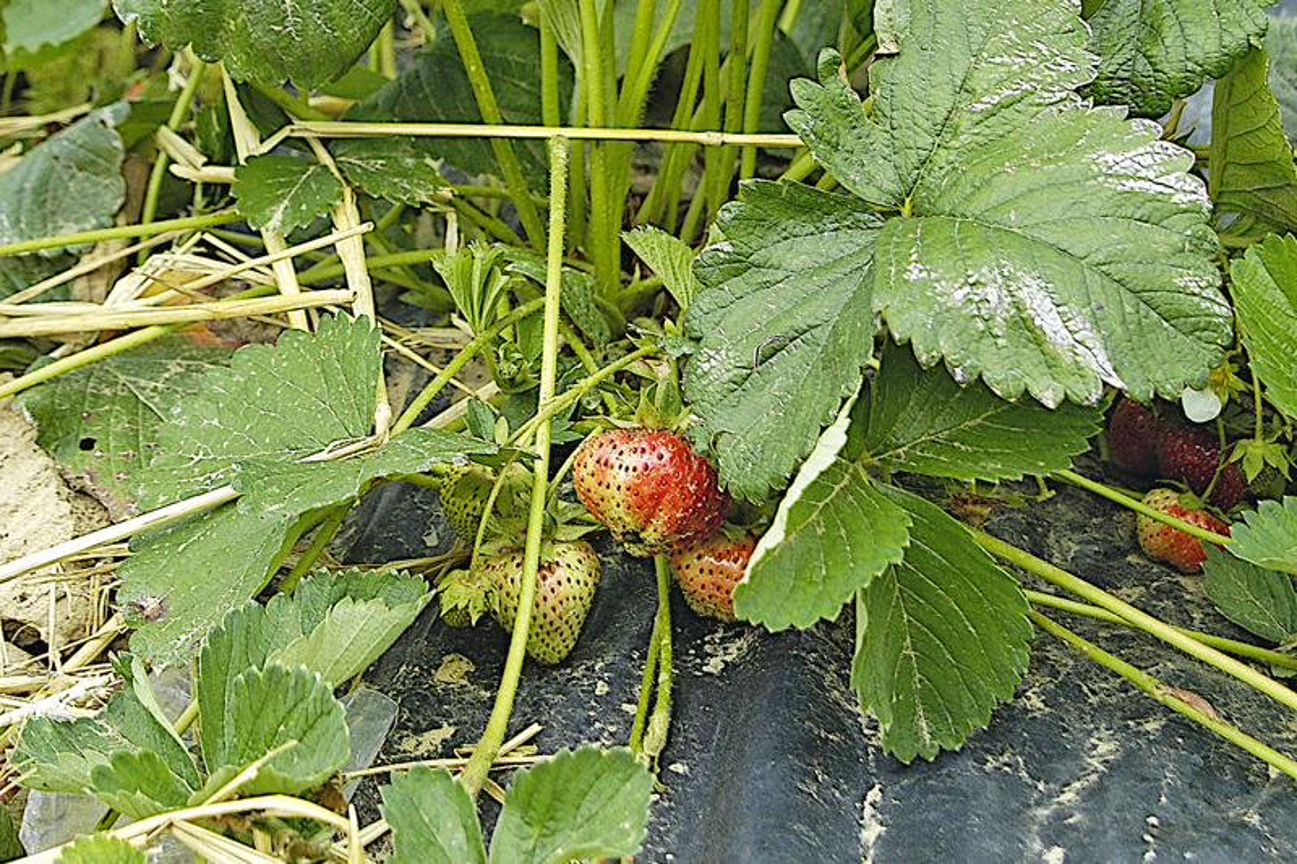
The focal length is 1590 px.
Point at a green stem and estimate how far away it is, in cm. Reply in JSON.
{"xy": [539, 496], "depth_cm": 36.2}
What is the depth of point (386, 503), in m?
0.442
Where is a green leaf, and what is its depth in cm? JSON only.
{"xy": [1022, 211], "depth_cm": 33.7}
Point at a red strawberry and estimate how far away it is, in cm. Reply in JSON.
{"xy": [649, 488], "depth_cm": 35.2}
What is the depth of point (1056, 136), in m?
0.340
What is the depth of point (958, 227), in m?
0.338
